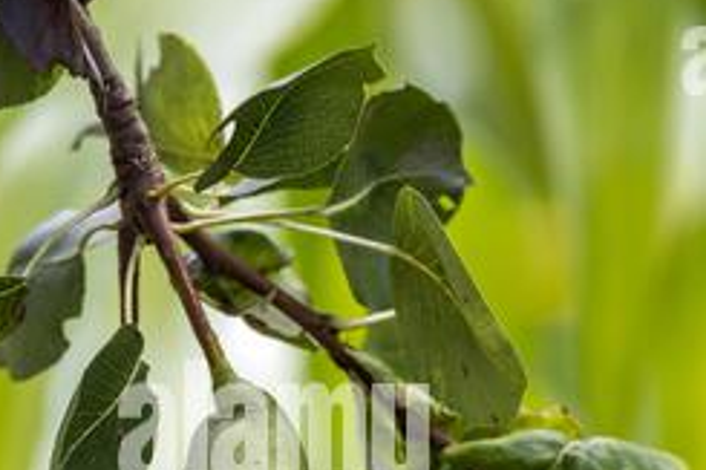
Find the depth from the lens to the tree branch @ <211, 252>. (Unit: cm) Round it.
89 cm.
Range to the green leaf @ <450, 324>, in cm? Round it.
87 cm.
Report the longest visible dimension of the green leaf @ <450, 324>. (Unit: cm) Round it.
6 cm.
